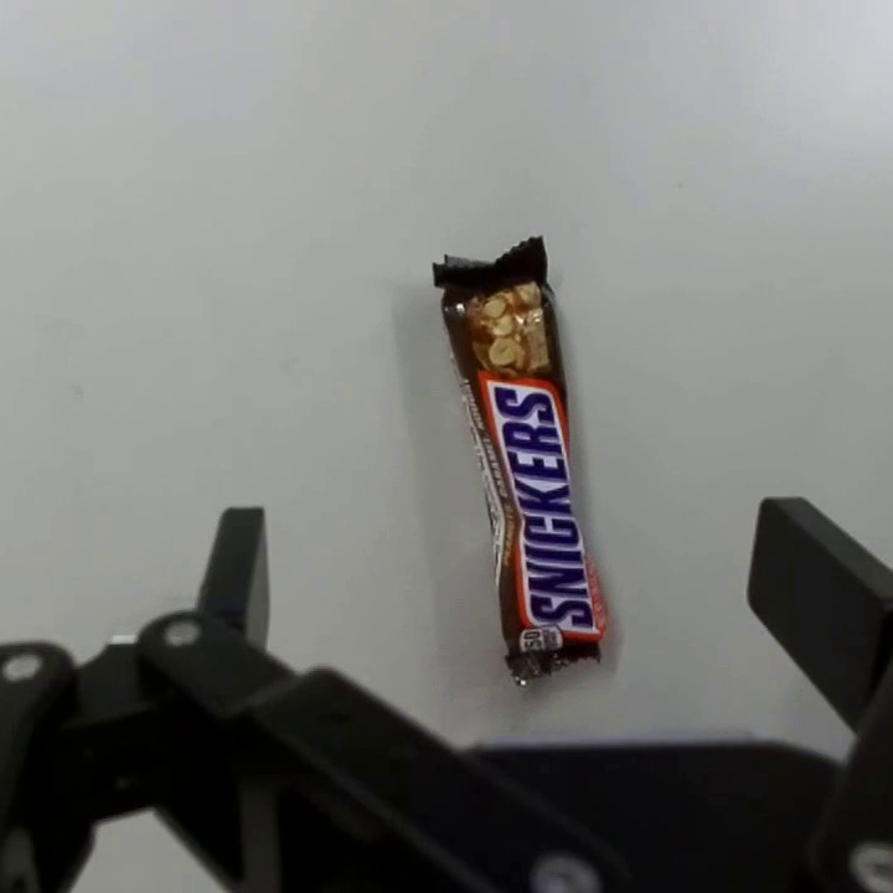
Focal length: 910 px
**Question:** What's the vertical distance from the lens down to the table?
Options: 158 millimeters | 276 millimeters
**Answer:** 276 millimeters

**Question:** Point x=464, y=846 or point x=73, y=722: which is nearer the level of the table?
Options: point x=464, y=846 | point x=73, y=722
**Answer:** point x=73, y=722

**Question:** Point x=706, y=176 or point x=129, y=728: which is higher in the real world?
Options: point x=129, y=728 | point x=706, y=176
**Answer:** point x=129, y=728

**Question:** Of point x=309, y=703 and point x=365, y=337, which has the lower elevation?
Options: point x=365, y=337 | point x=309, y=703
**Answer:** point x=365, y=337

